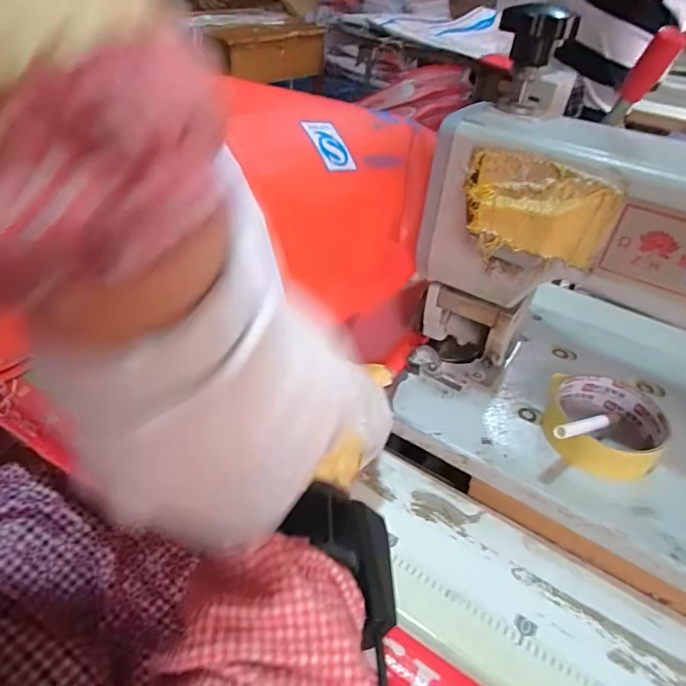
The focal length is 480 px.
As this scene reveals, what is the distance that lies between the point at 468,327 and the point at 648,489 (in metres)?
0.178

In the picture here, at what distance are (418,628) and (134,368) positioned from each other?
28.3cm

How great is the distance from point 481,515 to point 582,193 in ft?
0.784

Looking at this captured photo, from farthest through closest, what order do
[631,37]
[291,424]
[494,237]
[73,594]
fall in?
[631,37] → [73,594] → [494,237] → [291,424]

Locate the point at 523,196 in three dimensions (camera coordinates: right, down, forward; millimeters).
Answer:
(110, -89, 295)

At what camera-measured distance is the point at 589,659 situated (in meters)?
0.298

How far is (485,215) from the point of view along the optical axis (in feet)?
1.008

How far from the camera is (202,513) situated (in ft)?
0.453

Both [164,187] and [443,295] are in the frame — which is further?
[443,295]

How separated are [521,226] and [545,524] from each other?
22.6 centimetres

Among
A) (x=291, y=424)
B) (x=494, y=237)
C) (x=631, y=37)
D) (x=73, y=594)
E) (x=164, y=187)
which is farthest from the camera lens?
(x=631, y=37)

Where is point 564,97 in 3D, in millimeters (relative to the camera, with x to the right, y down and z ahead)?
(161, -178, 350)

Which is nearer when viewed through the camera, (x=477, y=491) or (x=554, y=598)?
(x=554, y=598)

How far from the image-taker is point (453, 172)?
1.050ft

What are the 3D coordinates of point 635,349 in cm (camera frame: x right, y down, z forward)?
(28.2, 0.6, 46.6)

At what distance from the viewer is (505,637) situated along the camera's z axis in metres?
0.303

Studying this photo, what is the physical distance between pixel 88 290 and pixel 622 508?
1.155 ft

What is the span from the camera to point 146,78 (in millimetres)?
79

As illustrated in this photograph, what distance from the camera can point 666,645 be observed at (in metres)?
0.309

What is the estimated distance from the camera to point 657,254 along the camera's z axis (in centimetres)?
27.5

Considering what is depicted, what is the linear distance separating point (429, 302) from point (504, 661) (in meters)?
0.251

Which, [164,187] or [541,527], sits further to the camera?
[541,527]

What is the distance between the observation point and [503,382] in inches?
16.19
